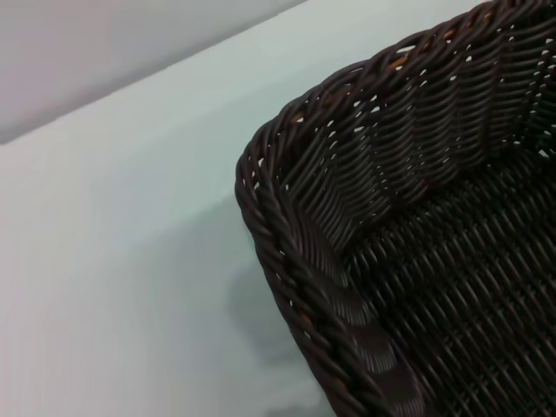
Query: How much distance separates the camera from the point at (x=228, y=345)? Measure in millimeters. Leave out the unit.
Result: 346
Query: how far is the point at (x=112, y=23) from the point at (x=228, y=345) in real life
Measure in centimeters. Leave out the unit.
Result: 26
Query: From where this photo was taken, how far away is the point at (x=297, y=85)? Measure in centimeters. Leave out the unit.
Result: 42
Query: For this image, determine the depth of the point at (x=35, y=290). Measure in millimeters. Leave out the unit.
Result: 386
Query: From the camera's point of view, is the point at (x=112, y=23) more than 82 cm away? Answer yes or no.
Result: no
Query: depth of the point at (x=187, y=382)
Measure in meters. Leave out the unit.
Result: 0.34
